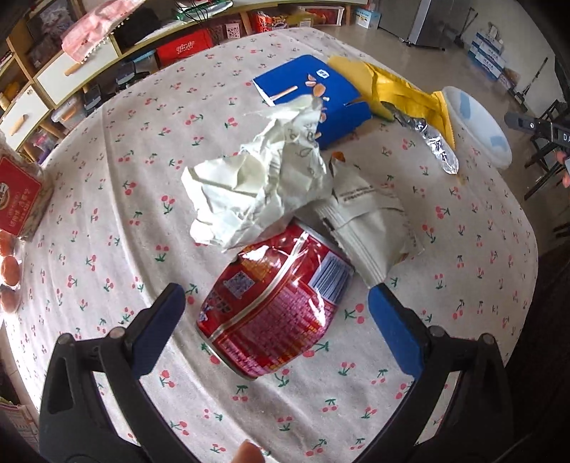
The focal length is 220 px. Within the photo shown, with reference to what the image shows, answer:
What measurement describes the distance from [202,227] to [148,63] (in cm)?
109.0

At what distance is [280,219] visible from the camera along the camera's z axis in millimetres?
96

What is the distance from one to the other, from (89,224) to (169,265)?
0.100 metres

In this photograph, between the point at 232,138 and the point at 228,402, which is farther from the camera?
the point at 232,138

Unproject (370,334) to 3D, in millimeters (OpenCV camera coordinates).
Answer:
(65, 76, 126)

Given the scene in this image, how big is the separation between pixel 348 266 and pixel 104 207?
200mm

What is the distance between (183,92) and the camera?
0.678 ft

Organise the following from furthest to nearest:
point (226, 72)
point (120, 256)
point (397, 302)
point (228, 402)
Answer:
point (226, 72) → point (120, 256) → point (228, 402) → point (397, 302)

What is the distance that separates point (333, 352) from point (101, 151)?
29.0 centimetres

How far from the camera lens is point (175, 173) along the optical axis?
16.9 cm

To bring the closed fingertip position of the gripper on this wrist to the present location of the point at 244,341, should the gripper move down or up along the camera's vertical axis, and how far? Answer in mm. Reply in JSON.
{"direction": "down", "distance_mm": 20}

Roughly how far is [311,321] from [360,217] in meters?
0.057

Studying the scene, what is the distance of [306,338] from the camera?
0.321 ft

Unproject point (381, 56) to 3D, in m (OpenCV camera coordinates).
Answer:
(0.528, -0.844, 0.764)

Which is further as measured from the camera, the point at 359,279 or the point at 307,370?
the point at 359,279

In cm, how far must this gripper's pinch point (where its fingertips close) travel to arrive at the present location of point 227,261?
3.7

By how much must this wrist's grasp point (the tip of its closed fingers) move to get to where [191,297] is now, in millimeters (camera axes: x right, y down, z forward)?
(-56, 15, 4)

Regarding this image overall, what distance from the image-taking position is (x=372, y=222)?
10.0 centimetres

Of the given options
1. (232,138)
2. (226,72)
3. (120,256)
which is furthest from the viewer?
(226,72)

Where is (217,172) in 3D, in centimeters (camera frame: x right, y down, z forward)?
(-2.6, -2.3, 9.4)

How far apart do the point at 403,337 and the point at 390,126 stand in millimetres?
202

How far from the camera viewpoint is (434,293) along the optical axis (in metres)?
0.133

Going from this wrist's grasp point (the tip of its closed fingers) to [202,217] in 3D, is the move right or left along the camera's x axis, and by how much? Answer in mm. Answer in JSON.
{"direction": "left", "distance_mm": 36}

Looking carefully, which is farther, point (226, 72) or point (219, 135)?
point (226, 72)

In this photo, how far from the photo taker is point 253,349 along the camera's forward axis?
0.089 metres

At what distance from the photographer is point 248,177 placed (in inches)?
3.67

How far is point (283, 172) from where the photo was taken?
0.091 m
